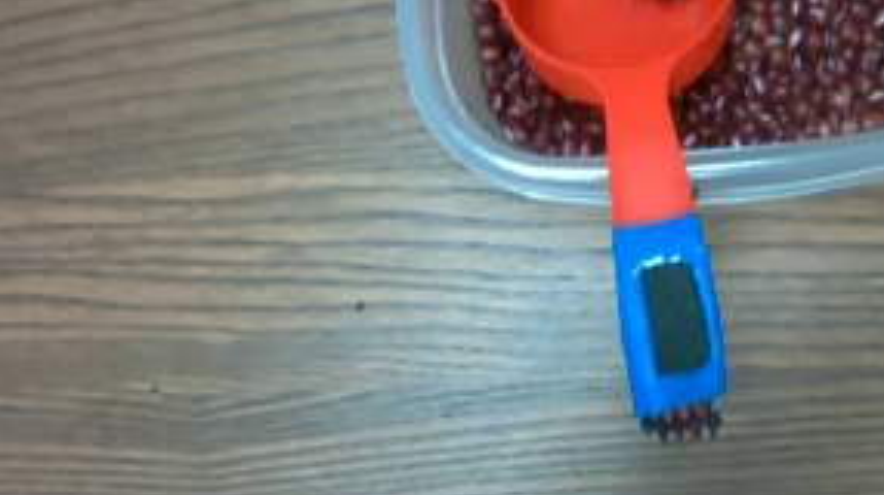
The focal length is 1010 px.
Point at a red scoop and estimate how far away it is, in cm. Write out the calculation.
Position in the image: (564, 17)
Edge pixels: (507, 24), (710, 64)
Span in the image = √((710 − 507)² + (64 − 24)²) = 207 px
Actual span ≈ 5.7 cm
Distance = focal length × actual span / span in the image = 1010 × 5.7 / 207 = 27.8 cm
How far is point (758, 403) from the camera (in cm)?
32.1
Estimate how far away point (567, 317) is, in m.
0.33
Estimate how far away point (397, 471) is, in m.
0.33
